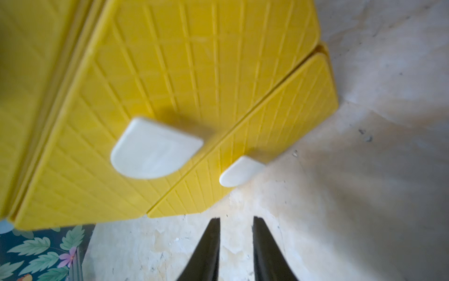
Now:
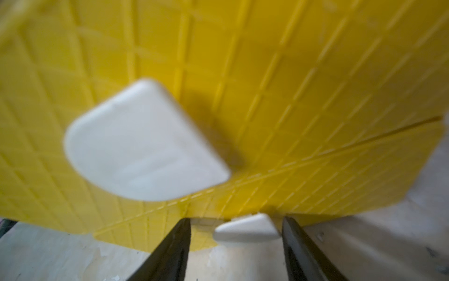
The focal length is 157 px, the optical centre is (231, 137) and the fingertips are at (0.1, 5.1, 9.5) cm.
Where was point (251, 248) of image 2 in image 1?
[253, 181]
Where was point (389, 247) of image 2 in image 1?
[337, 140]
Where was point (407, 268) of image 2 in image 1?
[348, 148]
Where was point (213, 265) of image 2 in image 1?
[233, 202]
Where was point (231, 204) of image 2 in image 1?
[223, 159]
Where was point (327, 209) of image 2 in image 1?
[289, 134]
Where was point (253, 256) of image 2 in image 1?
[256, 185]
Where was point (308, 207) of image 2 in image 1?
[275, 139]
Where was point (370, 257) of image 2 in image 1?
[326, 152]
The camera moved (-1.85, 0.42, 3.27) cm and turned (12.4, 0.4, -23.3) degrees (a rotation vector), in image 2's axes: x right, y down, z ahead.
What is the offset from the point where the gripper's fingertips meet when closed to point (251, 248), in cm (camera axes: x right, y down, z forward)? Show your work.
Match in image 1: (253, 181)
Lens distortion: small
With the camera's turn undone = (253, 181) rotated by (-12.4, -0.4, 23.3) degrees = (226, 225)
Shift in x = 226 - 251 = -25 px
Pixels from centre = 226 - 231 = -5 px
Depth = (focal length · move right - pixels from centre · move ahead) / shift = (157 · (-1.85) - (-5) · 3.27) / (-25) = (-290.45 - (-16.35)) / (-25) = -274.1 / (-25) = 11.0 cm
Right of the camera ≈ 1.4 cm
Down from the camera ≈ 7.3 cm
From the fingertips = (right, down, depth) - fingertips = (1.4, 7.3, 11.0) - (0.1, 5.1, 9.5) = (1.3, 2.2, 1.5) cm
Between the fingers? no
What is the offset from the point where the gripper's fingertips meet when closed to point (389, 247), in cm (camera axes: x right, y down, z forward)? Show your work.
Match in image 1: (337, 140)
Lens distortion: small
With the camera's turn undone = (337, 140) rotated by (-12.4, -0.4, 23.3) degrees = (324, 218)
Shift in x = 324 - 389 = -65 px
Pixels from centre = 324 - 231 = 93 px
Depth = (focal length · move right - pixels from centre · move ahead) / shift = (157 · (-1.85) - 93 · 3.27) / (-65) = (-290.45 - 304.11) / (-65) = -594.56 / (-65) = 9.1 cm
Right of the camera ≈ 9.2 cm
Down from the camera ≈ 6.0 cm
From the fingertips = (right, down, depth) - fingertips = (9.2, 6.0, 9.1) - (0.1, 5.1, 9.5) = (9.1, 0.9, -0.4) cm
Between the fingers? no
